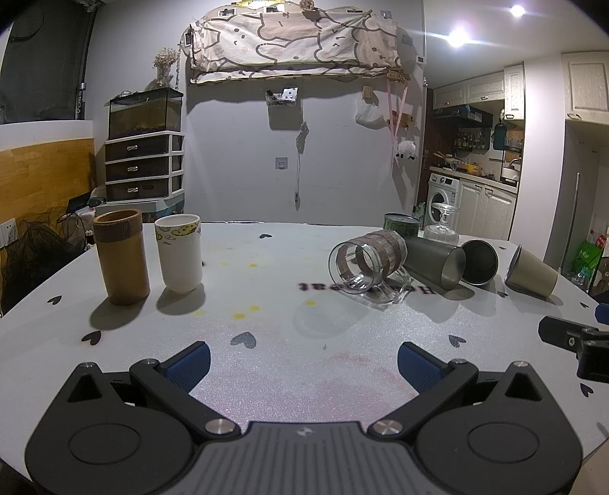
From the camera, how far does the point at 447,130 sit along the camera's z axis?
2850mm

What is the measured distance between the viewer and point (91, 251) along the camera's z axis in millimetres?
503

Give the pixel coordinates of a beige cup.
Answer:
[531, 272]

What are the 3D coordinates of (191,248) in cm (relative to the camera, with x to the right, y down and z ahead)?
(-14.4, -3.7, 34.5)

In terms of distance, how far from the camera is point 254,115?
108.8 centimetres

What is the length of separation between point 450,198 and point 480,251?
101.02 inches

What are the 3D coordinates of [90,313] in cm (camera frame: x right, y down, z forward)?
(-28.6, 4.8, 30.2)

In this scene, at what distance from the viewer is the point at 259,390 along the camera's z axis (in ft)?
0.754

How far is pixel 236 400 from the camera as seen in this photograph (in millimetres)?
217

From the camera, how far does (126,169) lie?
3.091 feet

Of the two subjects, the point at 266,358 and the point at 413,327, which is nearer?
the point at 266,358

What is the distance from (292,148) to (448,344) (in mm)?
1106

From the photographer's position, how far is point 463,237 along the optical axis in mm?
711

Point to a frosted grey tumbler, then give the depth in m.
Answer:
[438,263], 0.397 m

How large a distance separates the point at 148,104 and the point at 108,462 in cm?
126.4

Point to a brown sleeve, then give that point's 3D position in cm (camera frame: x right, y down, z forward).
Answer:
(388, 249), at (12.2, -4.1, 39.7)

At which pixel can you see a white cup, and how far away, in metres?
[179, 251], 0.338 metres

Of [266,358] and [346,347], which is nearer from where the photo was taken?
[266,358]

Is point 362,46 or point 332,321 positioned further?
point 362,46

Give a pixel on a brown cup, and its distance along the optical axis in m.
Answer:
(122, 257), 0.304 m

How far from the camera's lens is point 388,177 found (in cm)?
122.5

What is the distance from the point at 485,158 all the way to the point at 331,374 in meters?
3.271
